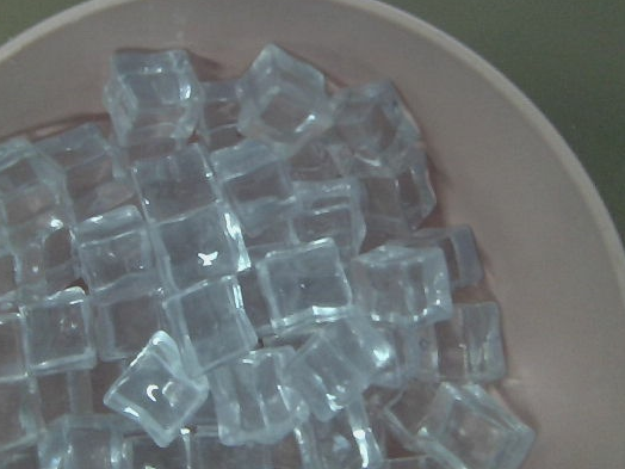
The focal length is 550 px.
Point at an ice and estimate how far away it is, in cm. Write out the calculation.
Location: (156, 394)
Endpoints: (130, 364), (191, 416)
Size in the image = √((191 − 130)² + (416 − 364)²) = 80 px
True size ≈ 2.4 cm
Depth = focal length × true size ÷ size in the image = 550 × 2.4 ÷ 80 = 16.5 cm
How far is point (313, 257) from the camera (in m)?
0.172
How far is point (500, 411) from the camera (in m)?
0.171
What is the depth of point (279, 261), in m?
0.170
